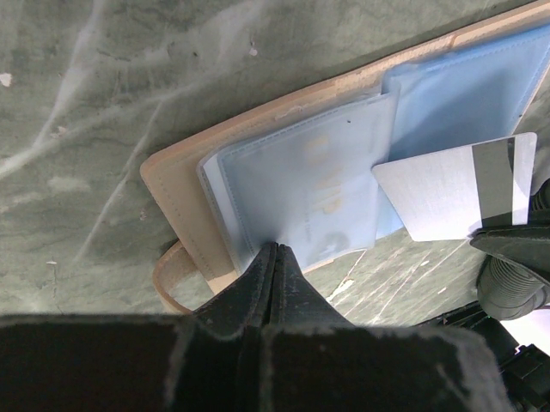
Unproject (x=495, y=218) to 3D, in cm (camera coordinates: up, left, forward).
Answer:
(-0.6, -10.1, 16.4)

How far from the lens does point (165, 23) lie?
80 millimetres

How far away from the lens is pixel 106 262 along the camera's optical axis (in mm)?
123

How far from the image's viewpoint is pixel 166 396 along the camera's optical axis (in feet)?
0.102

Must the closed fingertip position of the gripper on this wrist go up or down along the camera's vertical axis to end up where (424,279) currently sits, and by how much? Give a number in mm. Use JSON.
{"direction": "down", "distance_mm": 42}

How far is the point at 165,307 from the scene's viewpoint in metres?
0.154

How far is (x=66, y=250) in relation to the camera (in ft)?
0.366

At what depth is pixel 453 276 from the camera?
33.9cm

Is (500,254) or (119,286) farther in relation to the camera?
(500,254)

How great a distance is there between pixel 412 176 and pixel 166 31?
101 millimetres

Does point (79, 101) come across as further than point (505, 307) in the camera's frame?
No

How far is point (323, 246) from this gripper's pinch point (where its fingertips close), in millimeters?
26

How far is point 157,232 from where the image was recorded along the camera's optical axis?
123 millimetres

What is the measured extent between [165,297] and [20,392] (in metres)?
0.115

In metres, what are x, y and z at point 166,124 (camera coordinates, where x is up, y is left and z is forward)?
(0.021, 0.028, 0.097)

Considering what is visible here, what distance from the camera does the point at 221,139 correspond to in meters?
0.104

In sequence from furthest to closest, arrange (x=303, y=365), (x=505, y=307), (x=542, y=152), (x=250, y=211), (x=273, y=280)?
(x=505, y=307) → (x=542, y=152) → (x=250, y=211) → (x=273, y=280) → (x=303, y=365)

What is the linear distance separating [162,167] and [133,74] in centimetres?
2.7

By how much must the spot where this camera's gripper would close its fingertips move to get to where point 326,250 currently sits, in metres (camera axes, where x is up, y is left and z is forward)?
(-0.002, -0.022, 0.019)

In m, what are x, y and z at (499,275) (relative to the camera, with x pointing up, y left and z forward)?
(-0.066, -0.214, 0.340)

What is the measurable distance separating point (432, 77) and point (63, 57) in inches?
4.06

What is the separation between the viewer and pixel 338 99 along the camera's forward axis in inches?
4.39

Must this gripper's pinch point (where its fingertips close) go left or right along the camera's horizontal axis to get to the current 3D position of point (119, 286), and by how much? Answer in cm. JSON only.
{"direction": "left", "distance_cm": 5.7}

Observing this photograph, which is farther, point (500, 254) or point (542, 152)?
point (542, 152)

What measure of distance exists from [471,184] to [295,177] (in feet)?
0.243

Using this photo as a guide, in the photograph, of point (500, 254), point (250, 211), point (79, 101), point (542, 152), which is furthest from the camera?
point (542, 152)

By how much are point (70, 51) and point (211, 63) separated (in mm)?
30
